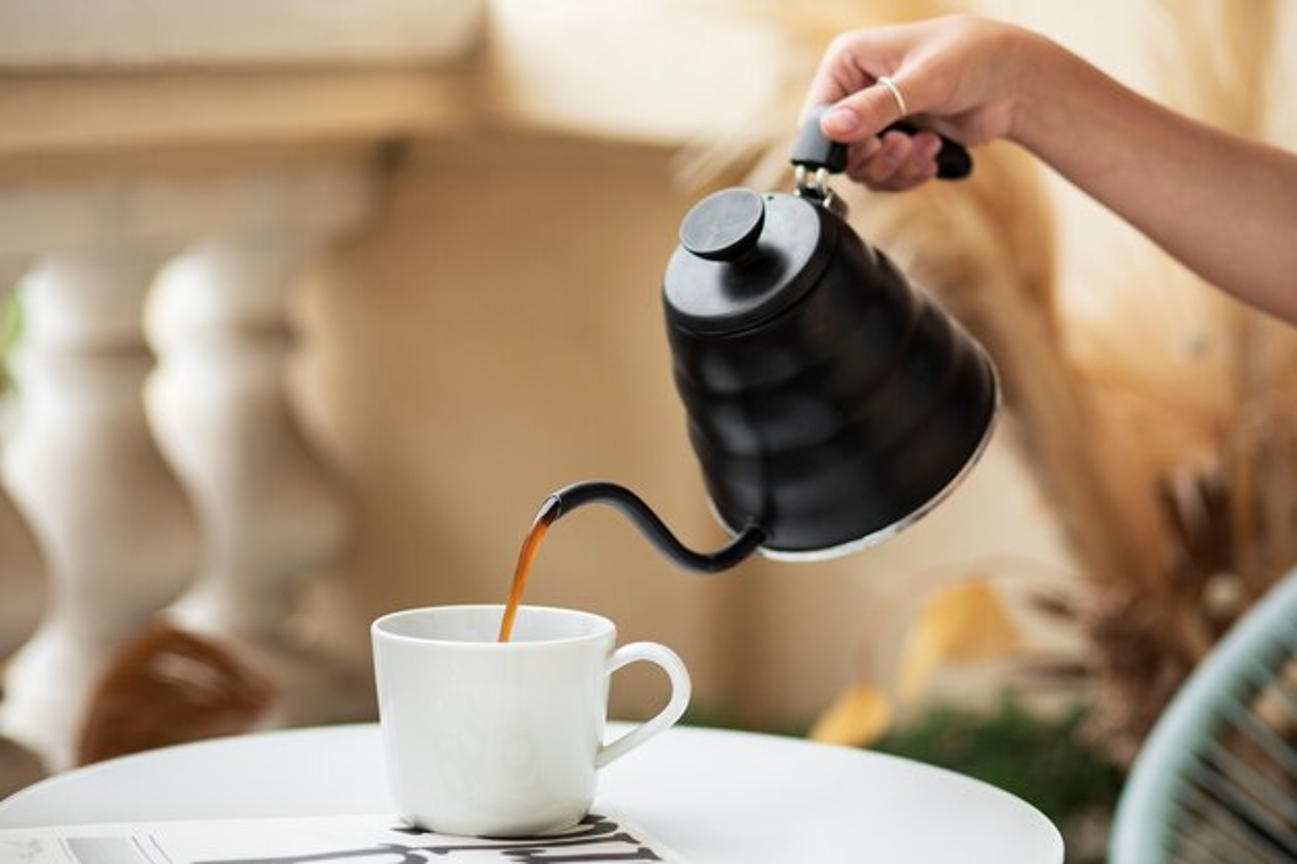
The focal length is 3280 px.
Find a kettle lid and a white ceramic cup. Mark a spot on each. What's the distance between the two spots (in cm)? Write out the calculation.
Kettle lid: at (744, 260), depth ≈ 137.4 cm
White ceramic cup: at (504, 713), depth ≈ 133.2 cm
Difference in the image plane ≈ 21.1 cm
Depth difference = 137.4 - 133.2 = 4.2 cm
Straight-line distance = √(difference in the image plane² + depth difference²) = √(21.1² + 4.2²) = 21.5 cm
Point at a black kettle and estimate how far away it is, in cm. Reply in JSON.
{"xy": [809, 376], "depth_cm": 136.5}
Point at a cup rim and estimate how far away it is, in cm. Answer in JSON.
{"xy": [510, 645], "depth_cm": 132.2}
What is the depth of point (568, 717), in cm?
134.9
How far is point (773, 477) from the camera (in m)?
1.395
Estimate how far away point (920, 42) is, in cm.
158.9
